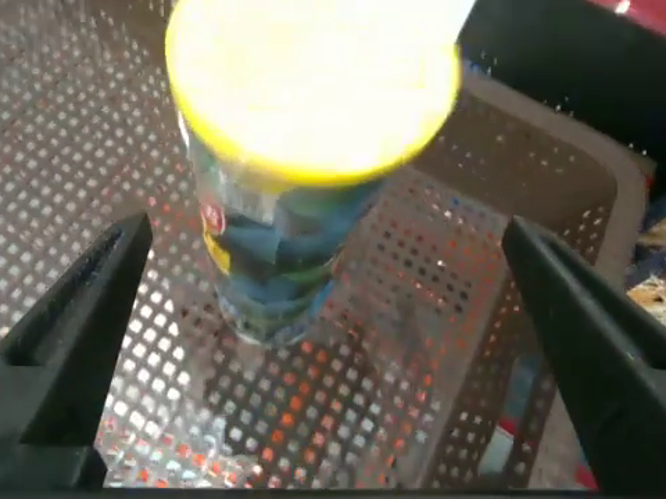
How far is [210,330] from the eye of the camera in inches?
11.52

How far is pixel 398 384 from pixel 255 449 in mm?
100

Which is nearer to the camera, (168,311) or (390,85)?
(390,85)

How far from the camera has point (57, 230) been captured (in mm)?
294

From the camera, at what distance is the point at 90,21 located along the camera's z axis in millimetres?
356

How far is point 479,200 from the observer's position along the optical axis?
352mm

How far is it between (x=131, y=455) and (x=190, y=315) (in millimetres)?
91

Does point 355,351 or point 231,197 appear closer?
point 231,197

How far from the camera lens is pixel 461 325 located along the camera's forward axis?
0.321m

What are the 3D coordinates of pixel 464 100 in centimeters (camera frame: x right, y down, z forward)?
(8.4, -9.7, 30.4)

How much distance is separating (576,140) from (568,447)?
0.182 meters

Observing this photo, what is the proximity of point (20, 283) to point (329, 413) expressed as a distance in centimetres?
21.8

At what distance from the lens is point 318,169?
101 millimetres

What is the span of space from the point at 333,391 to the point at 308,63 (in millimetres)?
229

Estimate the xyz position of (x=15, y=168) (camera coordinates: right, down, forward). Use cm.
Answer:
(-22.6, -5.8, 30.3)

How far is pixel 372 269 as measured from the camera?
0.325 metres

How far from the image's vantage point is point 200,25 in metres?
0.106

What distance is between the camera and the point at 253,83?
10.4 cm

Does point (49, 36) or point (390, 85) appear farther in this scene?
point (49, 36)

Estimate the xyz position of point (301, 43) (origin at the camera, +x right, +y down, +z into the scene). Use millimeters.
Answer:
(-8, -49, 109)

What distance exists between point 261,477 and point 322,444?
0.042 m
